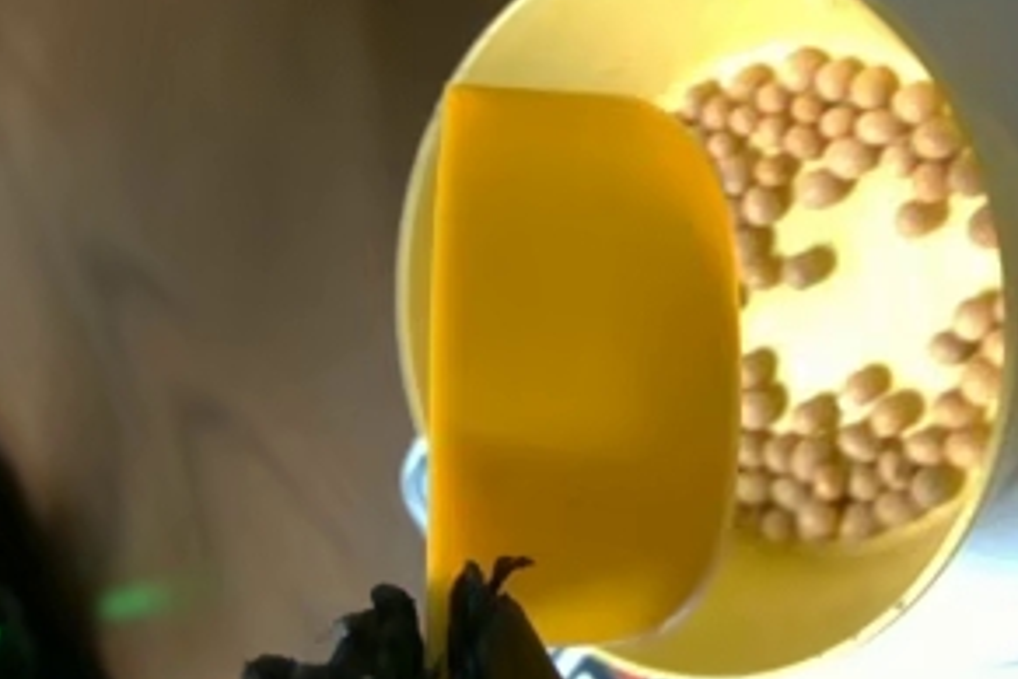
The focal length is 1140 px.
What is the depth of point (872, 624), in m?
0.149
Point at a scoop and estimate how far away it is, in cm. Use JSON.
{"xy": [578, 285], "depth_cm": 11.7}
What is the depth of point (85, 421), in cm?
53.3
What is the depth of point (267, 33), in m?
0.411
